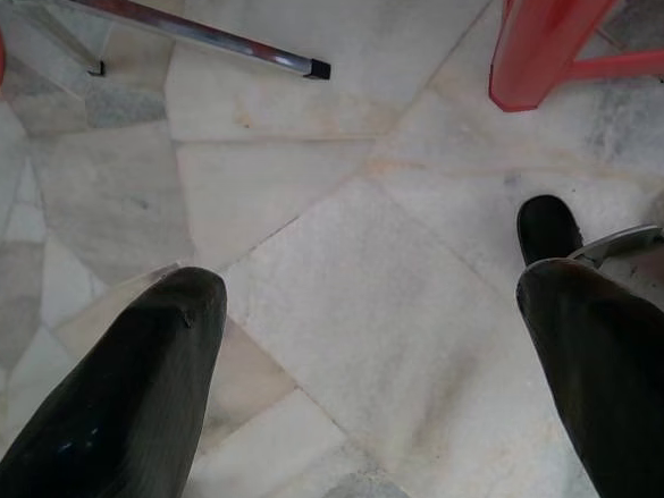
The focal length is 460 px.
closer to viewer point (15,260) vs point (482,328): Point (482,328).
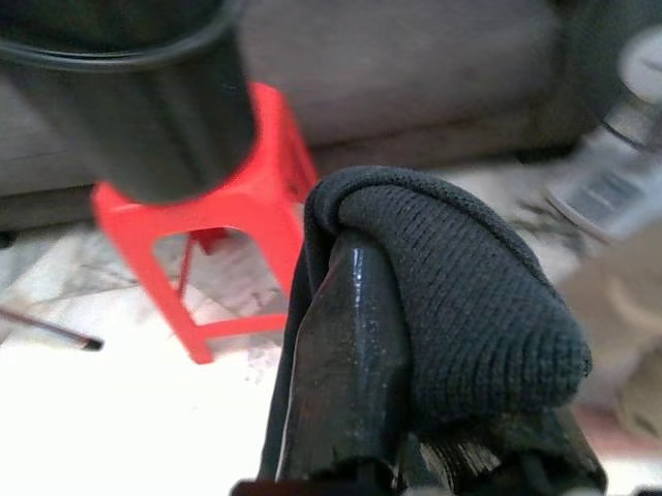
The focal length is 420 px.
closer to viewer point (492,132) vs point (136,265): Point (136,265).
